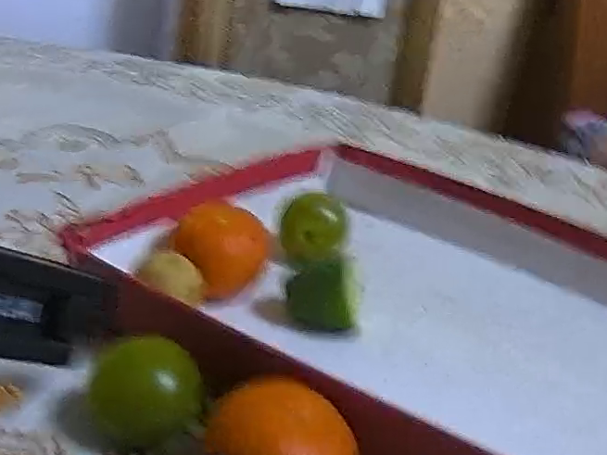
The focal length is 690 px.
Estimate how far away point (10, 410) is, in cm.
20.6
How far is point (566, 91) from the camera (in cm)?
110.3
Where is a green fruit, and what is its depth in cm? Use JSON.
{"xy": [145, 388], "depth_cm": 19.4}
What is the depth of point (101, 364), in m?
0.201
